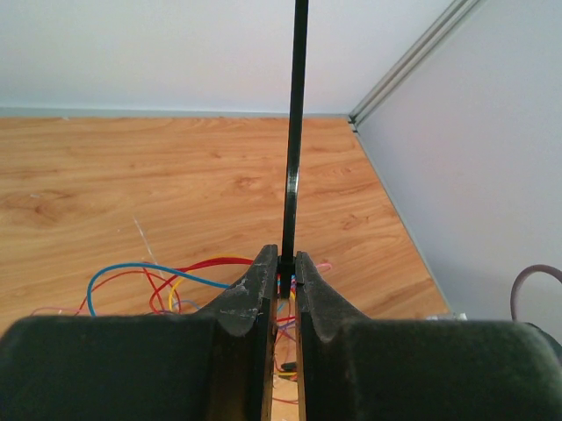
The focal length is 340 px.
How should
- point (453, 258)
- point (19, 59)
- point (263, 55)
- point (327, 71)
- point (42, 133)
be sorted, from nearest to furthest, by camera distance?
point (19, 59), point (42, 133), point (263, 55), point (327, 71), point (453, 258)

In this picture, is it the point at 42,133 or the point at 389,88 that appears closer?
the point at 42,133

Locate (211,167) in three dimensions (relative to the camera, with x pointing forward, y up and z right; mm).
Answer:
(615, 82, -135)

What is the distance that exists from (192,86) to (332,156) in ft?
1.123

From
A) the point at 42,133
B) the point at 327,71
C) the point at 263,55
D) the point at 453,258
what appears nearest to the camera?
the point at 42,133

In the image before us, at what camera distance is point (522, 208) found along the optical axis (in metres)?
0.665

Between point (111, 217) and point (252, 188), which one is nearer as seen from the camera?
point (111, 217)

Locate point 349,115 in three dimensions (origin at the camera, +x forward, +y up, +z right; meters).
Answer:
(0.939, 0.270, 0.174)

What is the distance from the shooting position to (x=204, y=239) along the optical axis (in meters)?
0.544

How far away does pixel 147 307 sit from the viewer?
0.458 metres

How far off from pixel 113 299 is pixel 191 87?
1.266ft

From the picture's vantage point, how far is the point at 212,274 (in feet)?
1.722

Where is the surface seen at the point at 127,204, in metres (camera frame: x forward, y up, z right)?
(0.509, 0.013, -0.237)

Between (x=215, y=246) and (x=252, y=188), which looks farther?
(x=252, y=188)

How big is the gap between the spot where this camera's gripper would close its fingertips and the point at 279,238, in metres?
0.467

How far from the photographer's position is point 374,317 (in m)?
0.636

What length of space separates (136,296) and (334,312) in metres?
0.442

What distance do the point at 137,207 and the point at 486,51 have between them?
0.713 meters

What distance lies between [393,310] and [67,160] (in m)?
0.617

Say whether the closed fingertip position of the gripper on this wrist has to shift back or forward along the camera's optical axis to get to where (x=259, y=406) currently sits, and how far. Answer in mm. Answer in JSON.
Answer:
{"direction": "back", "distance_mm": 84}

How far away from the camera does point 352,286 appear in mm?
645

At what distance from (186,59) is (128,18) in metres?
0.110

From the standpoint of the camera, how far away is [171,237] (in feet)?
1.705

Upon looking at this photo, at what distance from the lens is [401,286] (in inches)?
27.87

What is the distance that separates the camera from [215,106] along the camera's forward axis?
689 mm

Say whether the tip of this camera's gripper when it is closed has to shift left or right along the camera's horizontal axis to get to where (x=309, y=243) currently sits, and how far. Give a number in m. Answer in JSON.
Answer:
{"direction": "right", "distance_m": 0.044}

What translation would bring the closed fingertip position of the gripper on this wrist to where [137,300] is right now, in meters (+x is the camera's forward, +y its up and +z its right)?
(0.307, -0.098, -0.199)
